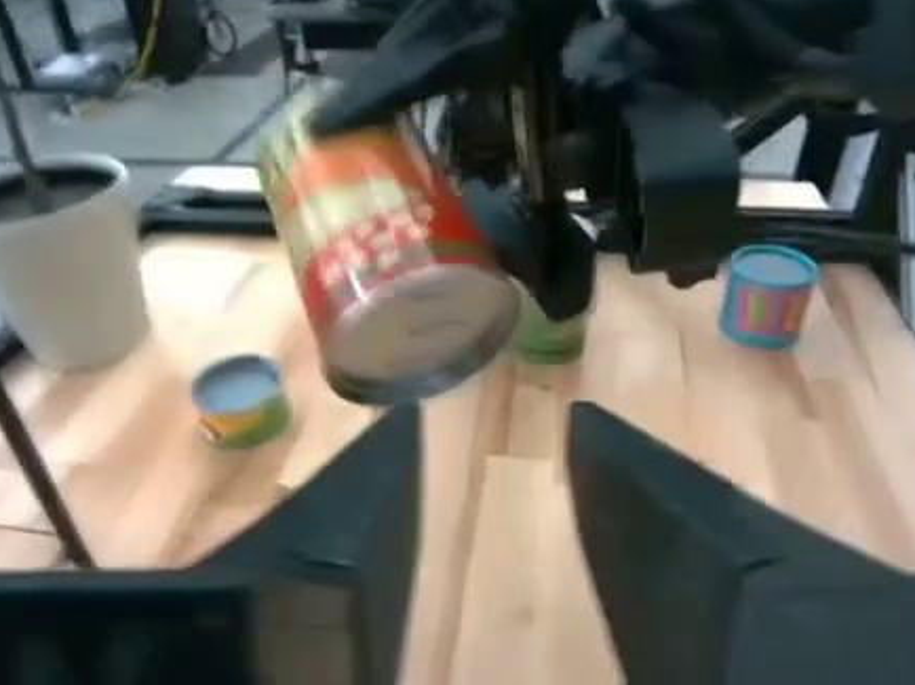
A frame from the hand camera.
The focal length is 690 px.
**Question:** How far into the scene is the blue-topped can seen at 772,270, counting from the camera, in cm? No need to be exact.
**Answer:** 53 cm.

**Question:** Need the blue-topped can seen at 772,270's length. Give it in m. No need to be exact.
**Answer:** 0.08 m.

